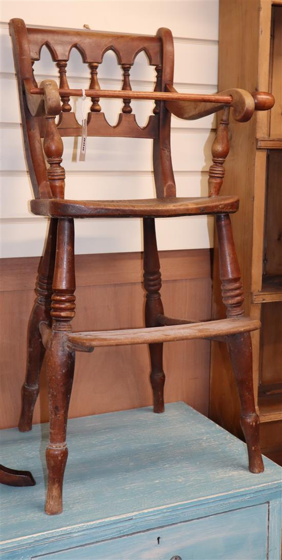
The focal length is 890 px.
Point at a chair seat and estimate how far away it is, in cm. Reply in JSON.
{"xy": [134, 207], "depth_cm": 151.8}
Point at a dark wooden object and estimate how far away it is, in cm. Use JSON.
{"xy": [161, 207], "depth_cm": 153.2}
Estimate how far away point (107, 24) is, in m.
1.904
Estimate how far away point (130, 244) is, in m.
1.989
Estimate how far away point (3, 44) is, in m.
1.816
